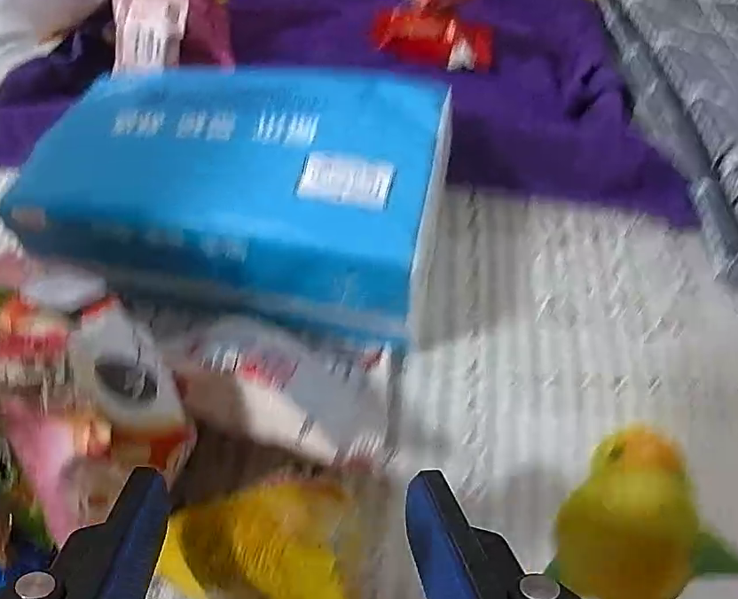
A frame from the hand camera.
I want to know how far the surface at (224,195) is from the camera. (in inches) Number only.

6.1

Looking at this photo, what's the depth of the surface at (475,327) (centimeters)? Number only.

19.4

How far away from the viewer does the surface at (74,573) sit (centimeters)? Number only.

7.0

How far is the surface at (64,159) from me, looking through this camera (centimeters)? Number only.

17.1

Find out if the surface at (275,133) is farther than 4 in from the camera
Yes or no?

yes

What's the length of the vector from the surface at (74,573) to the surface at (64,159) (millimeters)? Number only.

154

